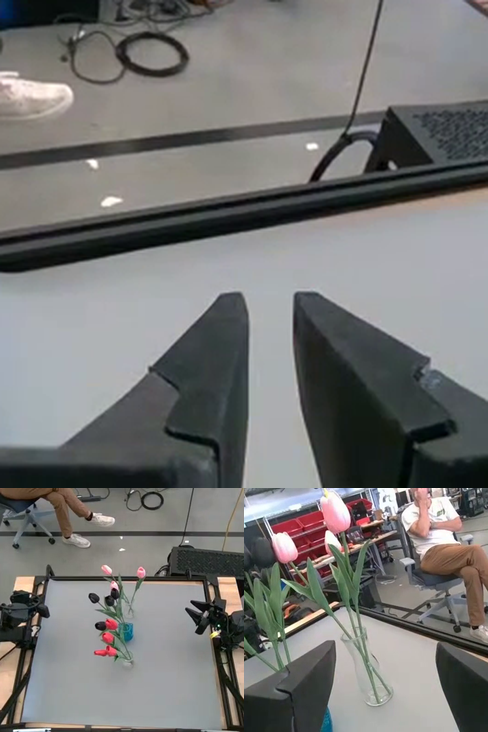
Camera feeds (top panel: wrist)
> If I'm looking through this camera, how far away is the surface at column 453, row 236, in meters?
Maybe 0.47 m.
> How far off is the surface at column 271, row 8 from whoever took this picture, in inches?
About 106 in from the camera.
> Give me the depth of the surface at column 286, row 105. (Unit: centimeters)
Roughly 213 cm.
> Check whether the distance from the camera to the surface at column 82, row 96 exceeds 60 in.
Yes.
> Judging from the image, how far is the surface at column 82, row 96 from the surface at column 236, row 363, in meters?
It's about 2.03 m.
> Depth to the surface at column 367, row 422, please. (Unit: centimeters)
Looks like 7 cm.
